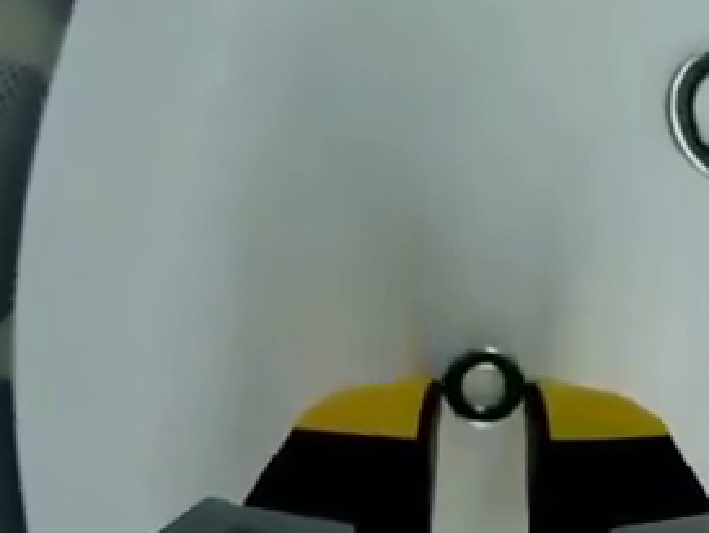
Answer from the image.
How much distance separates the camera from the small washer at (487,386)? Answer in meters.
0.12 meters
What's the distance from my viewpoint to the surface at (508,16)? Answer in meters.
0.12 meters
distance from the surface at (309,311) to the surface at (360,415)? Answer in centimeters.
4 centimeters
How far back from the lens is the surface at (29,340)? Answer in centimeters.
15 centimeters
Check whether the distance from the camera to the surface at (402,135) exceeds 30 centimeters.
no
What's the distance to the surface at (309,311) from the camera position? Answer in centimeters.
13 centimeters
